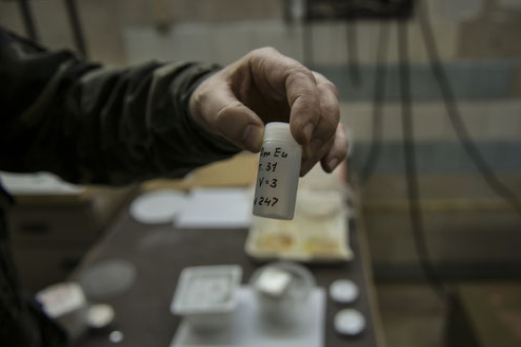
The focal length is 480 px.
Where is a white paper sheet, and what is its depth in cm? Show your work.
Location: (256, 338)
Edge pixels: (169, 346), (323, 332)
Size in pixels = √((323 − 169)² + (346 − 332)²) = 155 px
Actual size ≈ 28.0 cm
Distance from the camera = focal length × actual size ÷ size in pixels = 480 × 28.0 ÷ 155 = 86.7 cm
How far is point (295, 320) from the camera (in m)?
0.899
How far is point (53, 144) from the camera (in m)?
0.675
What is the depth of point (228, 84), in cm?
50.5
